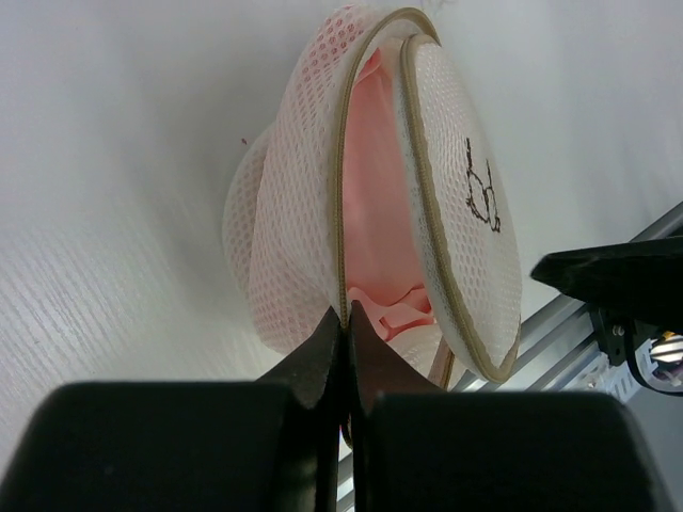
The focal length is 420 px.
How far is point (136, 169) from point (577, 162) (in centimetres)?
34.8

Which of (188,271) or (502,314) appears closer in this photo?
(502,314)

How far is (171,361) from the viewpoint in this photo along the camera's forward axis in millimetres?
223

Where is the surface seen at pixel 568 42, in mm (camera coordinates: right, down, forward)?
(188, -184, 352)

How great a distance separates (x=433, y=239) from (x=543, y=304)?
0.842 feet

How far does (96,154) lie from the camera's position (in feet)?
0.667

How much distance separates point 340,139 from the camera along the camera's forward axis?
13.8 cm

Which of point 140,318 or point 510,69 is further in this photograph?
point 510,69

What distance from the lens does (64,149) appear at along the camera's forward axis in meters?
0.197

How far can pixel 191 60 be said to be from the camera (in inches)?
8.68

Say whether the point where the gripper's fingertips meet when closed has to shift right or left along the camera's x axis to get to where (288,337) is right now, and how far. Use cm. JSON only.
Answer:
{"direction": "left", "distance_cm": 2.1}

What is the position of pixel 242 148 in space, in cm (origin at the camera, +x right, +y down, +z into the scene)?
(-5.9, -6.1, 23.5)

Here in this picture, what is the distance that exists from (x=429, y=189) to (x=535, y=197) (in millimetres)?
235

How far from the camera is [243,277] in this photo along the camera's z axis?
0.747ft

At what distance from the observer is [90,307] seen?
20.5 centimetres

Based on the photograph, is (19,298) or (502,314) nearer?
(502,314)

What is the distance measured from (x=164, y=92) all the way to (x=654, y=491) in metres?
0.243

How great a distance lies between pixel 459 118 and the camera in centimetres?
17.9

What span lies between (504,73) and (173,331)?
298mm

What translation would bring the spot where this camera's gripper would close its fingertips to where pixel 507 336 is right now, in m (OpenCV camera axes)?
(0.069, 0.014, 0.026)

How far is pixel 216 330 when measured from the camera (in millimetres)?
233

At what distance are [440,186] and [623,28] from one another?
0.372 metres

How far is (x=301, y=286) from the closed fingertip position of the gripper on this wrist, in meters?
0.017

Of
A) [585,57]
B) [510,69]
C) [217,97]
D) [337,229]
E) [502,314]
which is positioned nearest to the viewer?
[337,229]

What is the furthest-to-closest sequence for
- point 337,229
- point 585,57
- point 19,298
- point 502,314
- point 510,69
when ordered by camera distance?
point 585,57
point 510,69
point 19,298
point 502,314
point 337,229

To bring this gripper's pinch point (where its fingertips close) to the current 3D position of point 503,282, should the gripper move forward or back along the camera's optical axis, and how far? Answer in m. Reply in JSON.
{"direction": "forward", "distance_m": 0.030}

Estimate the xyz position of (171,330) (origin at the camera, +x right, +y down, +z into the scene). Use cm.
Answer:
(-9.4, 3.9, 22.2)
